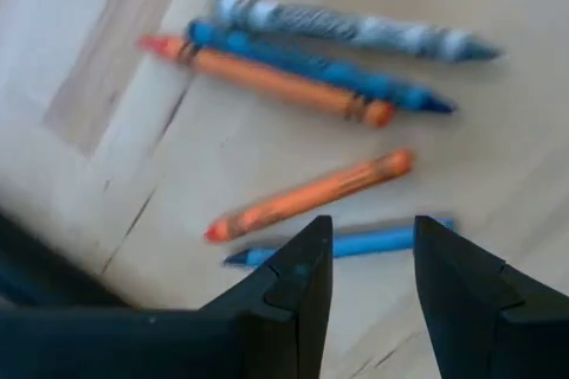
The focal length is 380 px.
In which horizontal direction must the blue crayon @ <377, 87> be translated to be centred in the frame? left
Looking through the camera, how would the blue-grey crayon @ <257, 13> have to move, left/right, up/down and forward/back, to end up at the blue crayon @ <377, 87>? right by 38 millimeters, down by 23 millimeters and forward by 0 millimeters
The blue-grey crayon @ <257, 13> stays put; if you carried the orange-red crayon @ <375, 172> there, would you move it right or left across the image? left
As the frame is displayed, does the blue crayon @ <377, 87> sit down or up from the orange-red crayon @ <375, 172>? up
